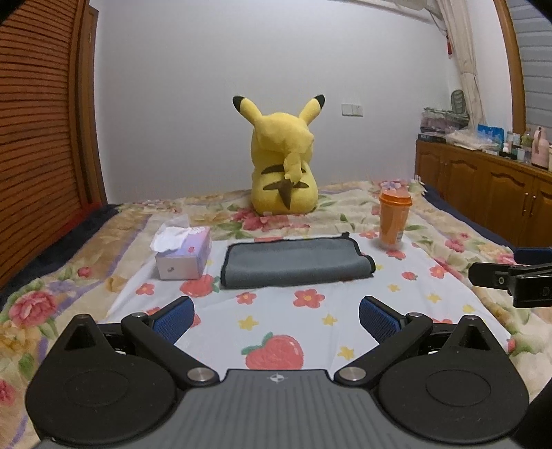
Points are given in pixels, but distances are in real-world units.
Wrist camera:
**Question:** How far is the point at [109, 350] located from the point at [484, 282]?
**Answer:** approximately 22.9 cm

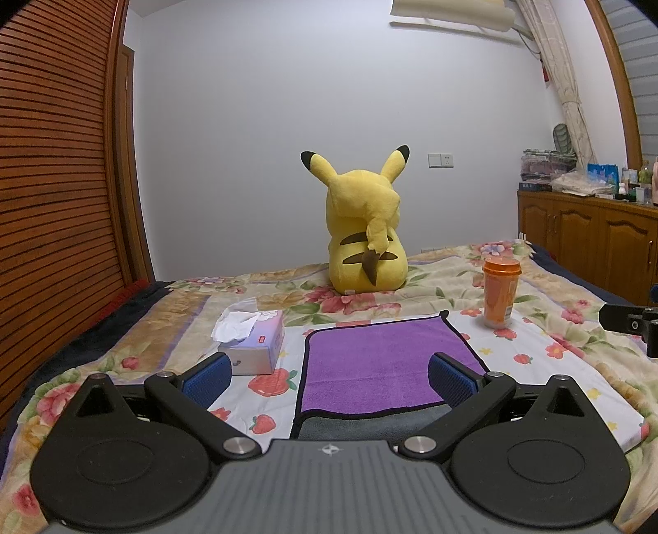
**Question:** How far is the point at [232, 336] located from the point at [223, 40]?
**Answer:** approximately 196.8 cm

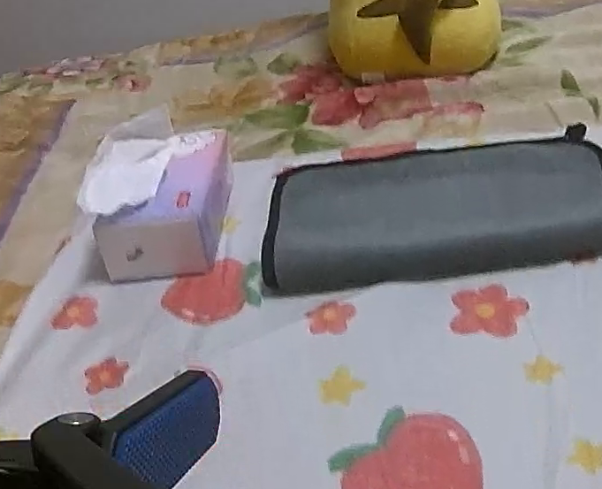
**Question:** How far is the point at [301, 80] located from the point at [92, 268]?
**Answer:** approximately 46.0 cm

